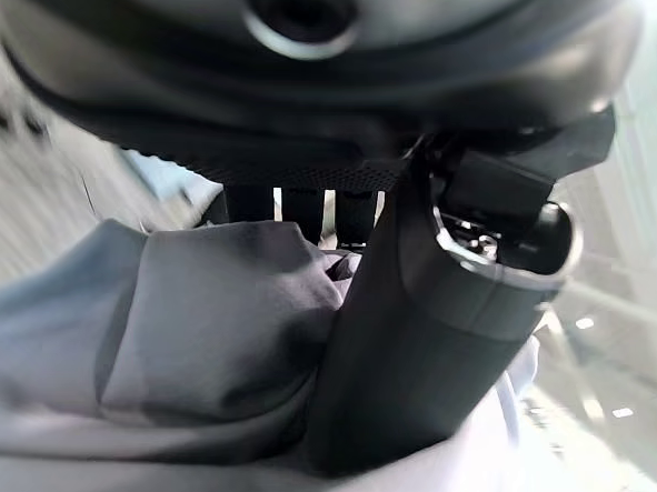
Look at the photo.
(1) From this vantage point, how far off is pixel (91, 271)? (in inches) Return JSON.
Solution: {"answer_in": 4.0}
(2) What's the depth to pixel (231, 442)? (in inches) Return JSON.
Solution: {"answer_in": 3.2}
(3) Give the depth of pixel (555, 10) relative to the camera. (in inches) Return JSON.
Solution: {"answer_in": 1.6}
(4) What's the spatial distance between pixel (231, 442) and pixel (91, 271)? (in inches) Return JSON.
Solution: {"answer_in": 2.5}
(5) Tell me how far into the scene pixel (476, 402) sits, measured from the camera. (in inches) Return JSON.
Solution: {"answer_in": 2.8}
(6) Using depth, how far is pixel (378, 143) from pixel (555, 10)? (in inches) Return JSON.
Solution: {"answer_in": 1.2}
(7) Can you tell how far pixel (207, 490) is from the camera? (in inches) Return JSON.
Solution: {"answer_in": 2.9}
